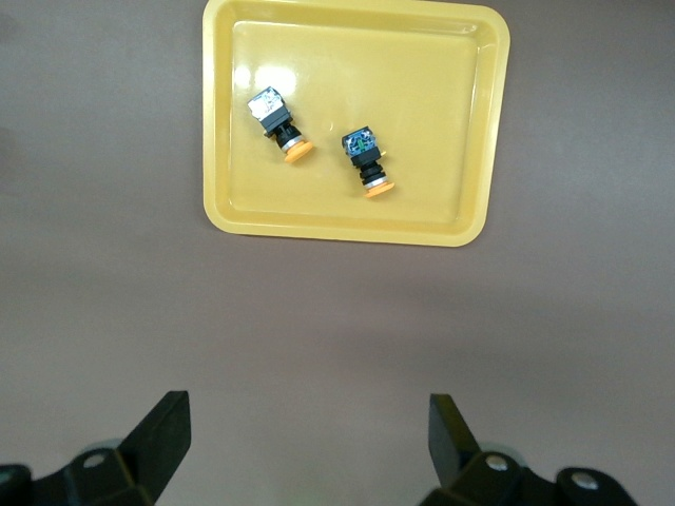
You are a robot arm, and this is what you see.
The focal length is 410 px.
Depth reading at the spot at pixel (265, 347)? 540mm
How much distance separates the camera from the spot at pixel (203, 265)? 516mm
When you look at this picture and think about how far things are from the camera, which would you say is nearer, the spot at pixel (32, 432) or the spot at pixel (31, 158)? the spot at pixel (31, 158)
